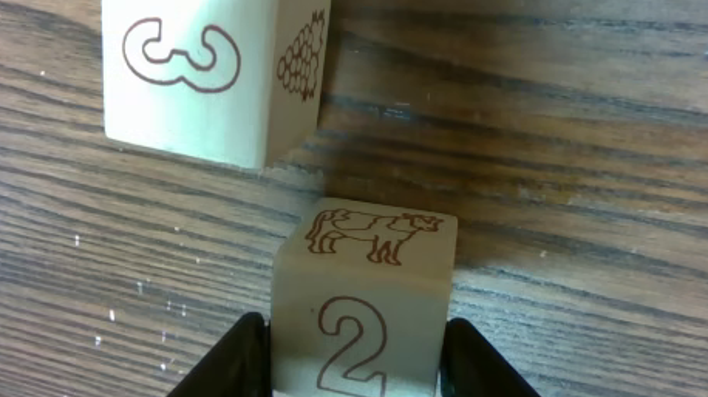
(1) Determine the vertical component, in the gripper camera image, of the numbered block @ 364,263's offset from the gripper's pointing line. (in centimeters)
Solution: up: 1.9 cm
